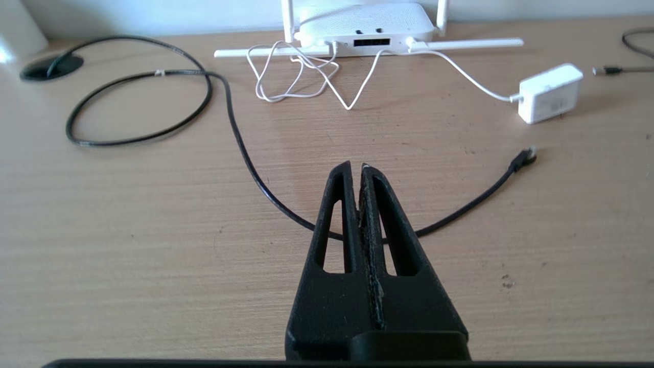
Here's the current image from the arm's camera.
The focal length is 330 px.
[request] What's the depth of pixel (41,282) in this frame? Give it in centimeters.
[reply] 27.2 centimeters
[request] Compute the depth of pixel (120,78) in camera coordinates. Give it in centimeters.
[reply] 47.9 centimeters
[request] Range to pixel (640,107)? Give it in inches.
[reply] 15.8 inches
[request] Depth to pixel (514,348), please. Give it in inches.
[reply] 9.1 inches
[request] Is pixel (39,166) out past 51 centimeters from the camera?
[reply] No
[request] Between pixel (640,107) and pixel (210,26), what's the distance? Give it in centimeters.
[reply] 64.9 centimeters
